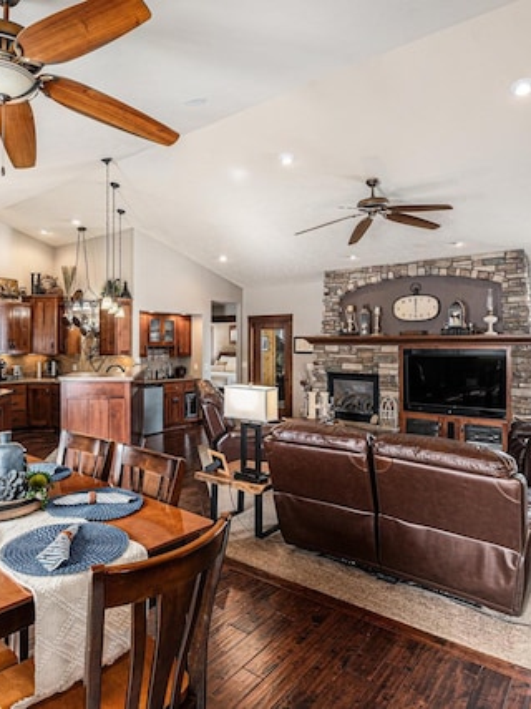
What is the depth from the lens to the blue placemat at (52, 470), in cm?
238.7
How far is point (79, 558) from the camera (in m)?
1.535
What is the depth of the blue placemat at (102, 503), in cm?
188.2
